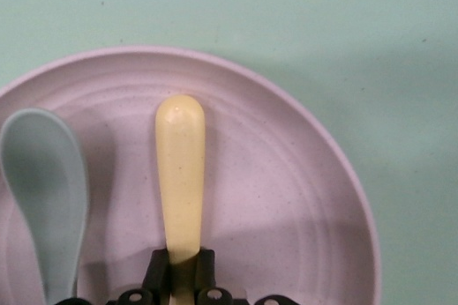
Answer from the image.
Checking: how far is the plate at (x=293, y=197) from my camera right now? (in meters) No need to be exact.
0.16 meters.
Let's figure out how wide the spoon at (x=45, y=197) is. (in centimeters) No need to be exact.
3 centimeters.
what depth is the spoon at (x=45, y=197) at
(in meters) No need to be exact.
0.15 meters.
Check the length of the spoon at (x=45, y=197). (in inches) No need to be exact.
3 inches.
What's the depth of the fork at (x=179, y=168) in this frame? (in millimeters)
143 millimeters.
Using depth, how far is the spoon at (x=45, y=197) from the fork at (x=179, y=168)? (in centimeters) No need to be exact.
6 centimeters.
